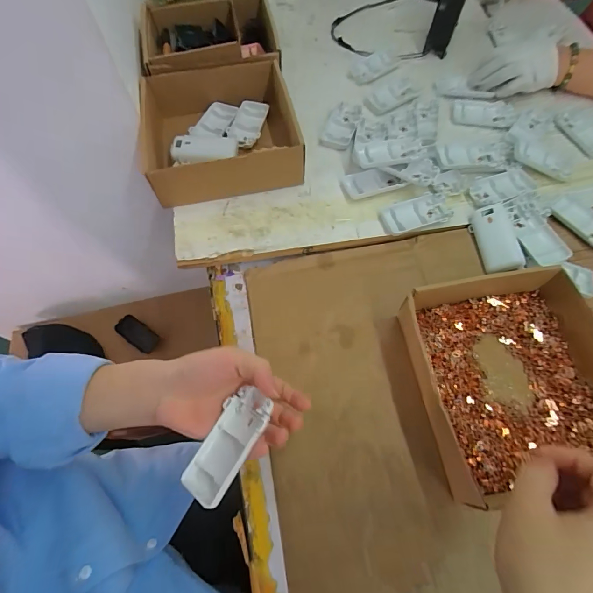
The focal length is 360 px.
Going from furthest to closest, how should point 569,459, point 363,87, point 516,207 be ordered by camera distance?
point 363,87 → point 516,207 → point 569,459

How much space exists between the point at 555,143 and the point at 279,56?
0.439 m

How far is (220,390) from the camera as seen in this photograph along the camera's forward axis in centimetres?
31.6

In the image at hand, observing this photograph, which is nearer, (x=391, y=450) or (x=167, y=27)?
(x=391, y=450)

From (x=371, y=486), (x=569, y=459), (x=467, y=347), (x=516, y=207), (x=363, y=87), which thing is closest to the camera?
(x=569, y=459)

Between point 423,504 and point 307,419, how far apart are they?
0.143m

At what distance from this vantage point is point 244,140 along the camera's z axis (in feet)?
1.779

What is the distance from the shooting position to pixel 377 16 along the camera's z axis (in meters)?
0.688

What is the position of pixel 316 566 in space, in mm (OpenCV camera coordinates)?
(20, 261, 345)

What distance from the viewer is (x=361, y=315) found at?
1.454 ft

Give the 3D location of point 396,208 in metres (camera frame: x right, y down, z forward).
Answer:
(0.136, -0.120, 0.488)

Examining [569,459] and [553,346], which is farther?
[553,346]

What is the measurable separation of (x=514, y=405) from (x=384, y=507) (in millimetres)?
177

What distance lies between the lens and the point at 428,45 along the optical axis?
2.070 ft

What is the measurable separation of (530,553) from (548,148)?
1.851ft

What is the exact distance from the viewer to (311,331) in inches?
17.07

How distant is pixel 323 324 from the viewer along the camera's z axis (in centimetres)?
43.6

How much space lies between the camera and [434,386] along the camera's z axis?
343 mm

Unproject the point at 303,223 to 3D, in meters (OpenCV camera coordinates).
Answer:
(0.010, -0.099, 0.483)

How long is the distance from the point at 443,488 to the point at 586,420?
0.521 feet

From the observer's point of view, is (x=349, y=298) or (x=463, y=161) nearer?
(x=349, y=298)

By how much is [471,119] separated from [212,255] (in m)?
0.467

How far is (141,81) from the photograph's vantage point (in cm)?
51.1
